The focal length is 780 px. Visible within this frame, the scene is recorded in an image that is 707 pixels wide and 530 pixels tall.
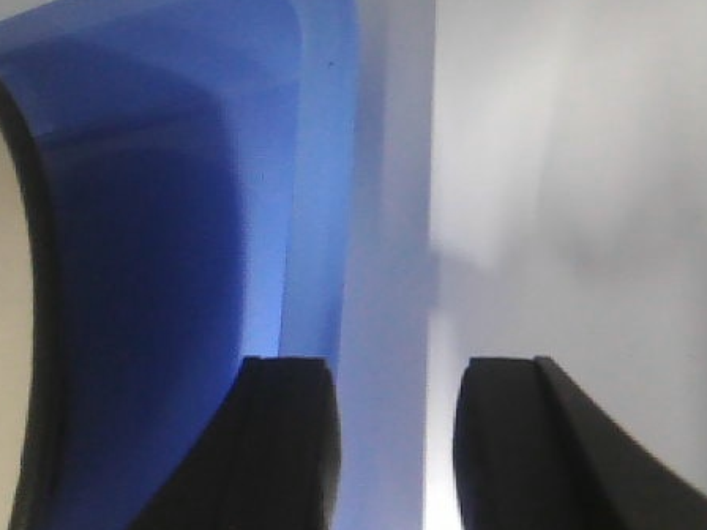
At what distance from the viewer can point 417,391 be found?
0.176 metres

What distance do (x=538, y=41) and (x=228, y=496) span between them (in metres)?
0.138

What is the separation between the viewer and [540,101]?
7.01 inches

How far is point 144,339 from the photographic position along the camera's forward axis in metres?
0.229

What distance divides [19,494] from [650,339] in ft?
0.410

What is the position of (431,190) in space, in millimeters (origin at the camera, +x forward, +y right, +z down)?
(187, 19, -18)

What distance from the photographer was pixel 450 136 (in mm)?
188

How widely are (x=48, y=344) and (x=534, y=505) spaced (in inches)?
4.27

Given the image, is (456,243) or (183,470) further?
(456,243)

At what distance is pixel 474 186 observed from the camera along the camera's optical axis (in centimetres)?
18.1

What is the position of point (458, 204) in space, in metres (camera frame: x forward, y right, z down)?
(0.183, 0.025, -0.014)

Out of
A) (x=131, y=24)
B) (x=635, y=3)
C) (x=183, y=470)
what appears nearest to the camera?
(x=183, y=470)

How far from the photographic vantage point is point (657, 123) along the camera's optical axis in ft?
0.533

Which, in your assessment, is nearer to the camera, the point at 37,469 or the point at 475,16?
the point at 37,469

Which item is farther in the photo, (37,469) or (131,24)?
(131,24)

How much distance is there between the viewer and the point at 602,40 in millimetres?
173

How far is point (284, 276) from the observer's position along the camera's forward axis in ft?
0.540

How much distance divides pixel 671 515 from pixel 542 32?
135mm

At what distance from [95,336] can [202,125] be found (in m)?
0.068

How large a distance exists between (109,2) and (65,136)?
0.057m

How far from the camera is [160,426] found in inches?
8.61

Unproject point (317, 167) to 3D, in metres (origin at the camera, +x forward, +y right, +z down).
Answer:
(0.165, -0.008, -0.021)

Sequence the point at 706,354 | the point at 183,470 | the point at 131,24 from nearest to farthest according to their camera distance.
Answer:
the point at 183,470, the point at 706,354, the point at 131,24
